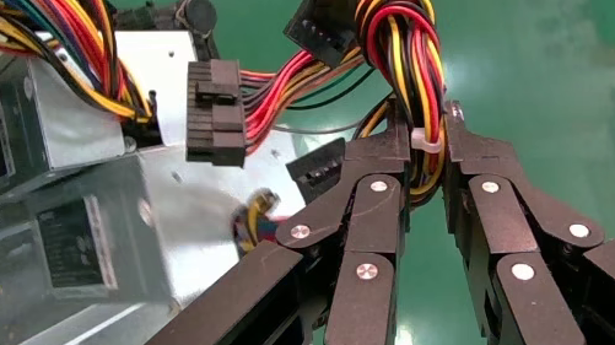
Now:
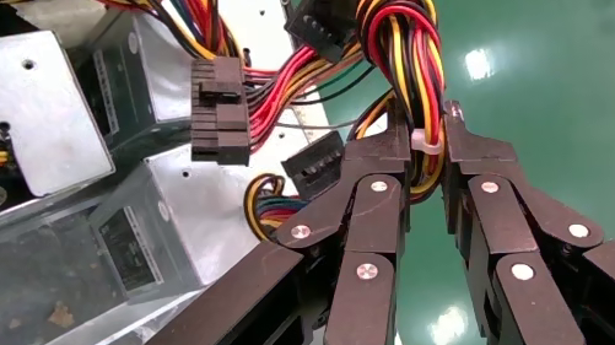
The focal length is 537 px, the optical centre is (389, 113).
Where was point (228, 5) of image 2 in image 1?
[130, 49]
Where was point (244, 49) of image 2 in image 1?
[150, 92]
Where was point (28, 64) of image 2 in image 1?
out of view
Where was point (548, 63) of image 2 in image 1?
[494, 85]
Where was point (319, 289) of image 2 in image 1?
on the gripper
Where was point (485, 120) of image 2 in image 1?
hidden
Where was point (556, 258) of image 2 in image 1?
on the gripper
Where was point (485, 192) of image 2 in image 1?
on the gripper
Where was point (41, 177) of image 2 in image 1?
out of view
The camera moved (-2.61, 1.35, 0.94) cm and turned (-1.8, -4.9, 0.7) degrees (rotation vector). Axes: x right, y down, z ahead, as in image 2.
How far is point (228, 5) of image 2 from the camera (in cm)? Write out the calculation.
In image 1: (130, 49)
Lens distortion: small
Without the rotation = (130, 49) rotated by (1.8, 4.9, -0.7) degrees = (183, 37)
Parallax in x = 183 − 228 = -45 px
Pixels from centre = 183 − 389 = -206 px
Depth = (focal length × move right − pixels from centre × move ahead) / parallax = (537 × (-2.61) − (-206) × 0.94) / (-45) = (-1401.57 − (-193.64)) / (-45) = -1207.93 / (-45) = 26.8 cm
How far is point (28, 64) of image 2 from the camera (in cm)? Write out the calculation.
In image 1: out of view, so can't triangulate
Depth by eye ≈ 21.0 cm
